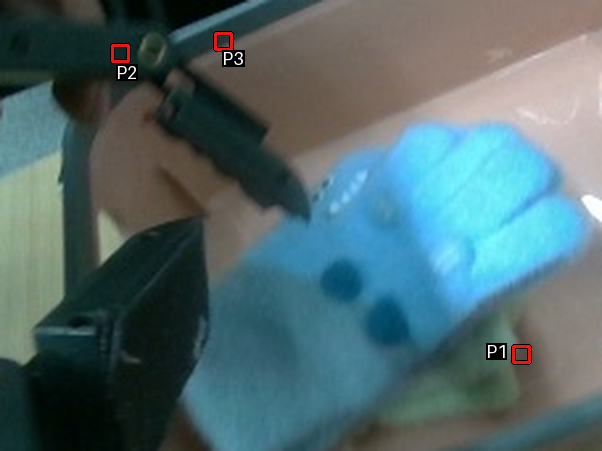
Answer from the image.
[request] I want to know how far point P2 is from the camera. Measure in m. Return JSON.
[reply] {"answer_m": 0.119}
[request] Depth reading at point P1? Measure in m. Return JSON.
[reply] {"answer_m": 0.213}
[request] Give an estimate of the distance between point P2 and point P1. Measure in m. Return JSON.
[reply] {"answer_m": 0.174}
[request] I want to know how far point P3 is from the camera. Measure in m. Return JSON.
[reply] {"answer_m": 0.245}
